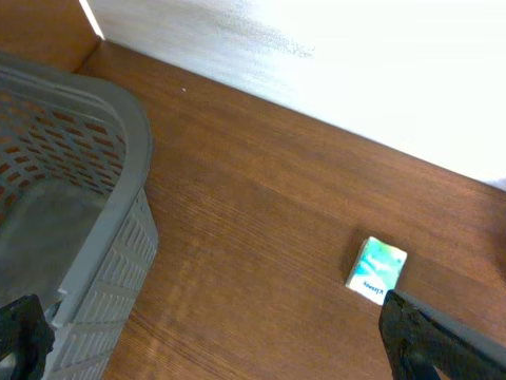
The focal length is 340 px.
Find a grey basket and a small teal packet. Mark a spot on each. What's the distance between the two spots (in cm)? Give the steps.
Grey basket: at (14, 138), depth ≈ 43.1 cm
Small teal packet: at (381, 259), depth ≈ 45.9 cm
Gap across the image ≈ 50.4 cm
Depth gap = 45.9 − 43.1 = 2.8 cm
Straight-line distance = √(gap across the image² + depth gap²) = √(50.4² + 2.8²) = 50.5 cm
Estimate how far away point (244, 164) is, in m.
0.56
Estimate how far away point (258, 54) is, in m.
0.52
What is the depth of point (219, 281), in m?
0.49
